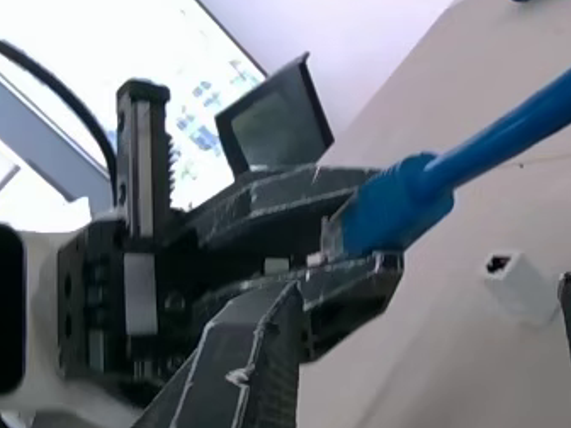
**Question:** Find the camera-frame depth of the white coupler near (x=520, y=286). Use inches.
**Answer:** Maybe 11.3 in.

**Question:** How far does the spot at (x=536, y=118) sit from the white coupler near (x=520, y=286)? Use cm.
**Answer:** It comes to 21.4 cm.

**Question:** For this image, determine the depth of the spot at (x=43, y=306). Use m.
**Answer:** Estimated at 0.186 m.

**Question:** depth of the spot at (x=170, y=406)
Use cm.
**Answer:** Approximately 7.0 cm.

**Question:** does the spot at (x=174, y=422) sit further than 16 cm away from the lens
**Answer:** No

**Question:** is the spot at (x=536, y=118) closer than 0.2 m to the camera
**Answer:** Yes

